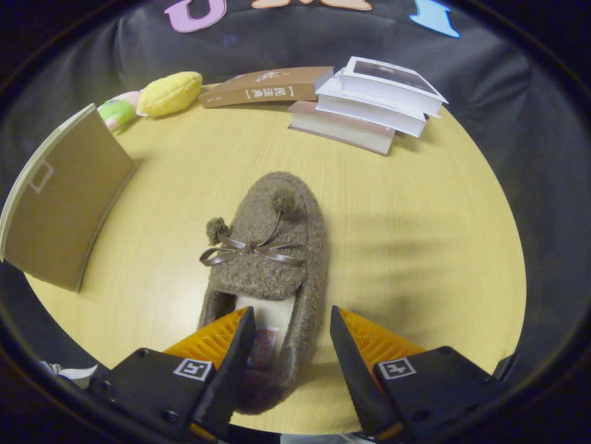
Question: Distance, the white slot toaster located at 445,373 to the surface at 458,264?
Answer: I'd need a view that shows the white slot toaster, and this one doesn't.

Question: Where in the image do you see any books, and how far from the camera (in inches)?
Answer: 365,104, 10 in

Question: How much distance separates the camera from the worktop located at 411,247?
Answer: Depth: 9 in.

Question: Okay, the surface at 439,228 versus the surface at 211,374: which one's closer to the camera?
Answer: It looks like the surface at 211,374 is nearer.

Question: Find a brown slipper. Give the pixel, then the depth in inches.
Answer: 268,260, 6 in

